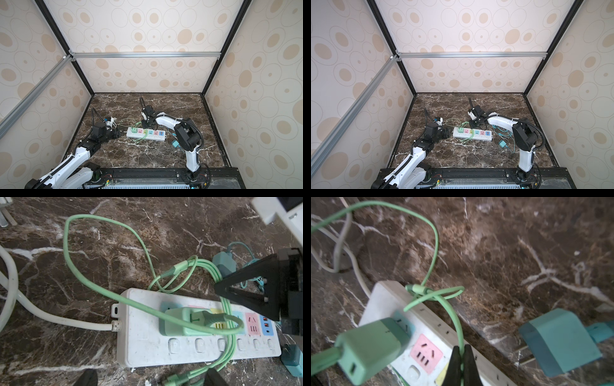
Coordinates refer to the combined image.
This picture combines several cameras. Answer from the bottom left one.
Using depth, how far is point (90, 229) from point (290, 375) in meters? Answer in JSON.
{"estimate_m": 0.463}
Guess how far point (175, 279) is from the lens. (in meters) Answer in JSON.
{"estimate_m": 0.277}
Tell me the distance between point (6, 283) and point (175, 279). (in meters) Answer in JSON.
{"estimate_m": 0.206}
